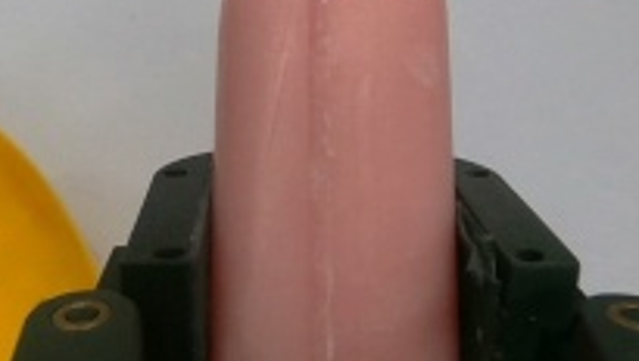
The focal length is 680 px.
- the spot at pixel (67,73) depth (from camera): 22.6 cm
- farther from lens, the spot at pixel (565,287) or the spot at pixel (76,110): The spot at pixel (76,110)
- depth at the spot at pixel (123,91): 22.4 cm
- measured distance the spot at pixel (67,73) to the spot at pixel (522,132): 15.3 cm
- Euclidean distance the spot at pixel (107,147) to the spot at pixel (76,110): 1.8 cm
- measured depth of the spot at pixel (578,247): 21.5 cm
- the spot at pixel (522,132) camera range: 23.0 cm
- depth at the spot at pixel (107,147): 21.6 cm
